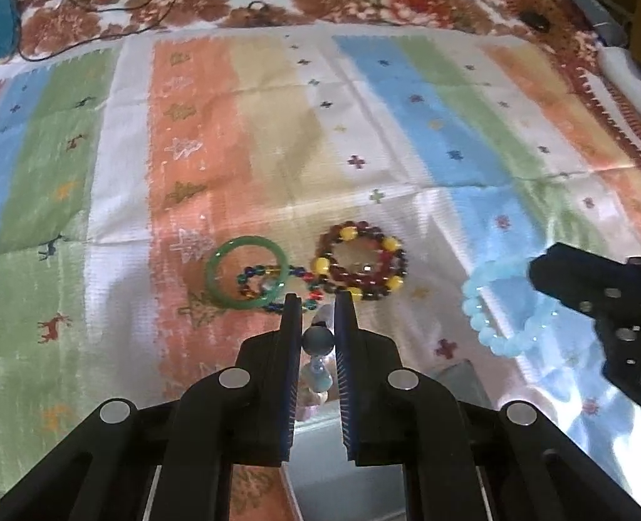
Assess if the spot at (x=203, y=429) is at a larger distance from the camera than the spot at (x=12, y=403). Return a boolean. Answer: False
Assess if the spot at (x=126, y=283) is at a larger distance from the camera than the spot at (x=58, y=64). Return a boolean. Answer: False
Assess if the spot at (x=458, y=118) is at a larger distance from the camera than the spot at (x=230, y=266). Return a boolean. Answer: True
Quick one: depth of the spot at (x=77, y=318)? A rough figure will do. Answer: 28 centimetres or so.
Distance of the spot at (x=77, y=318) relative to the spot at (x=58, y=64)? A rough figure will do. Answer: It comes to 48 centimetres.
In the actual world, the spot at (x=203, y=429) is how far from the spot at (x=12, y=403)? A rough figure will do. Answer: Around 30 centimetres.
